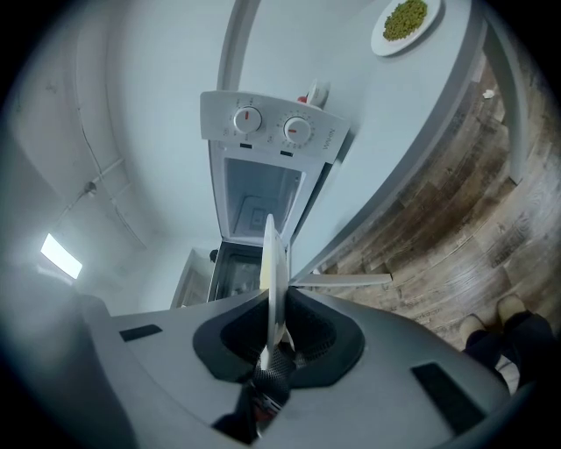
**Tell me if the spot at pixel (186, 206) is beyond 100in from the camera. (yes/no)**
no

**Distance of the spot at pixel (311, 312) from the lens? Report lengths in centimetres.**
about 7.6cm

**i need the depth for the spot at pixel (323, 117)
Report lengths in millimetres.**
about 165mm

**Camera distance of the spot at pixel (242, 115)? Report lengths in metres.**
about 0.152m

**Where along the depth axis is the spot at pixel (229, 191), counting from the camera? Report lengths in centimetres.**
about 32.3cm

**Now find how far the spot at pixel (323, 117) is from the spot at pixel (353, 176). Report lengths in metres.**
about 0.102m

